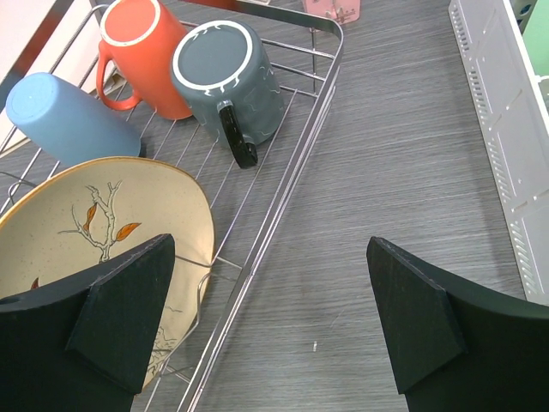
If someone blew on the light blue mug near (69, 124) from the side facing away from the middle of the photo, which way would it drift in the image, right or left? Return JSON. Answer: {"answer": "right"}
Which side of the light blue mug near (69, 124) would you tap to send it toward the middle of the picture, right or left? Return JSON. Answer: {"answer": "left"}
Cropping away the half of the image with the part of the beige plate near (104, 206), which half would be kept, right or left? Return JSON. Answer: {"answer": "right"}
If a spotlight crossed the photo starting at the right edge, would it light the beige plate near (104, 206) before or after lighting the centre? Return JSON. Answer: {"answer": "after"}
